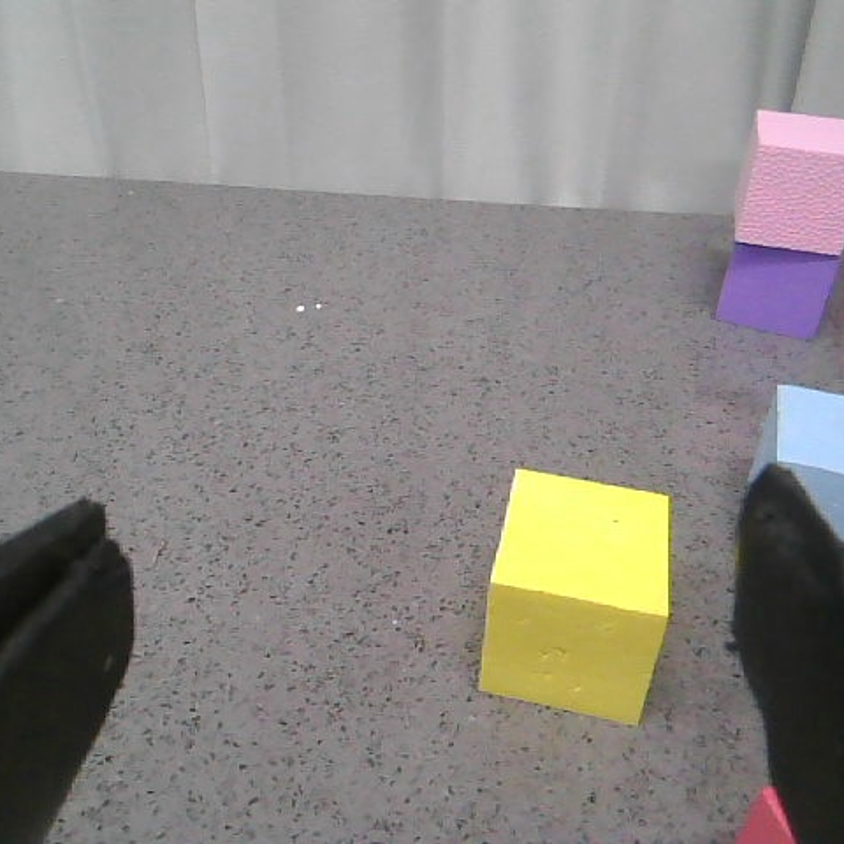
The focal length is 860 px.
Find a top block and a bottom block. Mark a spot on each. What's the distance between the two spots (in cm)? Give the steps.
Top block: at (807, 166), depth ≈ 48.1 cm
Bottom block: at (776, 289), depth ≈ 53.1 cm
Gap across the image ≈ 6.3 cm
Depth gap = 53.1 − 48.1 = 5.0 cm
Distance = √(gap across the image² + depth gap²) = √(6.3² + 5.0²) = 8.0 cm
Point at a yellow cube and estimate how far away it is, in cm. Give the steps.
Pixel: (577, 623)
Edge pixels: (558, 705), (602, 484)
Apparent size = √((602 − 558)² + (705 − 484)²) = 225 px
Real size ≈ 8.3 cm
Depth = focal length × real size / apparent size = 860 × 8.3 / 225 = 31.7 cm
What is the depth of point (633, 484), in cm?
42.7
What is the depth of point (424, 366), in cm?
50.3
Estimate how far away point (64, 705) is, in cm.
8.3
